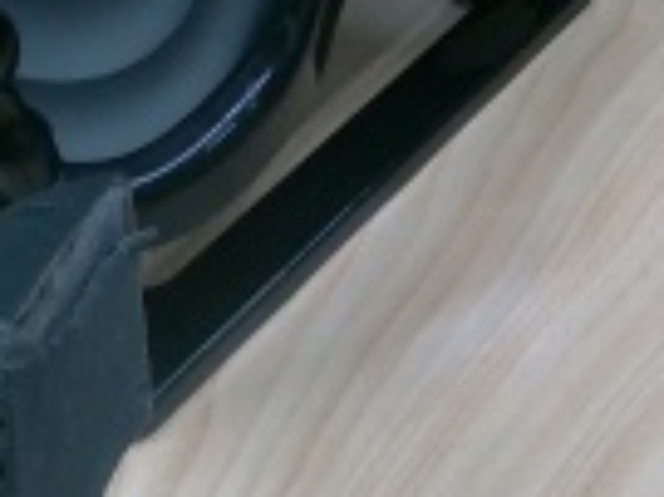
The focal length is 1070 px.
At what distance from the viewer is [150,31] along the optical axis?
10.83 inches

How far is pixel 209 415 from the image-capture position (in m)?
0.327

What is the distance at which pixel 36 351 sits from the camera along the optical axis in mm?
81

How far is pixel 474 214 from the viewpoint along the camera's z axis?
0.369 metres

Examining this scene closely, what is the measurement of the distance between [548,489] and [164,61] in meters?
0.161

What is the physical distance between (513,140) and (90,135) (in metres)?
0.182

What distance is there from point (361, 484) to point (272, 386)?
4.3 centimetres

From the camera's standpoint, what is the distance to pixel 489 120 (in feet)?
1.296

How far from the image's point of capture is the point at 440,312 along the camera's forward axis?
1.132 ft

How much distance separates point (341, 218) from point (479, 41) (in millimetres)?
99

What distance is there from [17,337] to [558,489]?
251mm

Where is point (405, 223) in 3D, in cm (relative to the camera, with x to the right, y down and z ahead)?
(2.6, -0.8, 36.8)

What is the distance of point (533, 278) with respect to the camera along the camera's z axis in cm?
35.1

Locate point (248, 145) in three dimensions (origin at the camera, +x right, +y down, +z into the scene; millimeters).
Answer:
(-20, -25, 260)

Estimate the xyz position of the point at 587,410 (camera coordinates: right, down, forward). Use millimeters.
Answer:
(78, 49, 320)

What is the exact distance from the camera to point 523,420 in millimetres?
320

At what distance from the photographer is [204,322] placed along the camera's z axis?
13.27 inches
